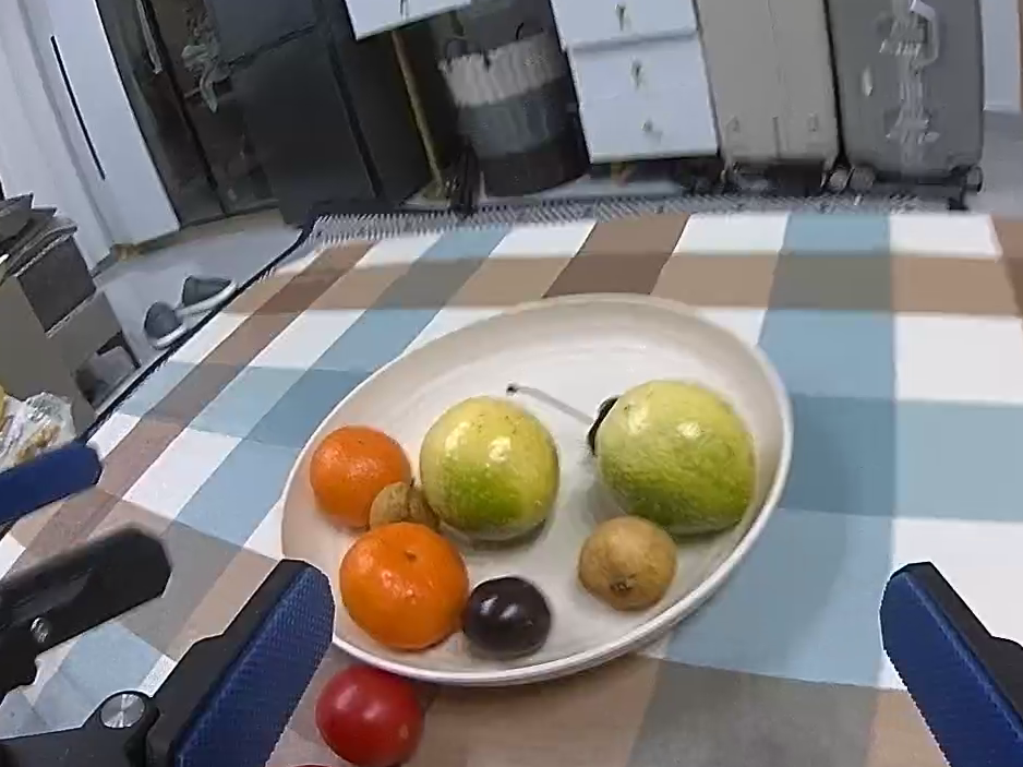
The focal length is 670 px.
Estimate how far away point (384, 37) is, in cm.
178.2
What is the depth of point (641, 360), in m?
0.302
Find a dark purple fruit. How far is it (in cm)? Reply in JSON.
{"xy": [506, 621], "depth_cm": 18.6}
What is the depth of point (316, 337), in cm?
41.8
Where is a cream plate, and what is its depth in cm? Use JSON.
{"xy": [585, 350], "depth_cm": 31.6}
